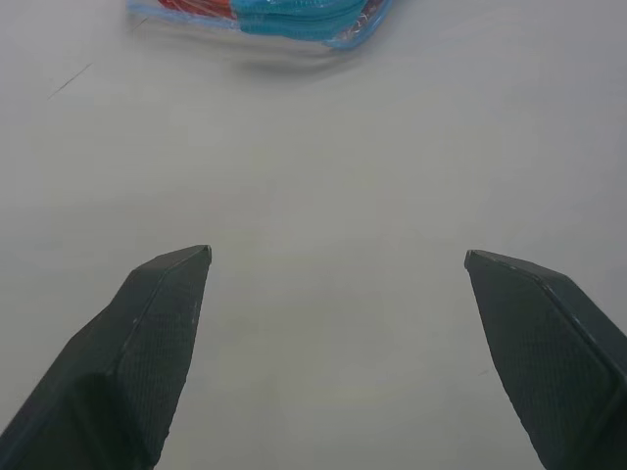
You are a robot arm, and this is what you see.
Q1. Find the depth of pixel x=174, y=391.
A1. Roughly 2.9in

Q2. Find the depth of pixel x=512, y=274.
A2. Roughly 3.1in

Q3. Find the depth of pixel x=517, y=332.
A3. Roughly 3.0in

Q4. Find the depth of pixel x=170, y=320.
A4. Roughly 2.9in

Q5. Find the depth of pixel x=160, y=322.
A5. Roughly 2.7in

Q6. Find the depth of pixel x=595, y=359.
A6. Roughly 2.3in

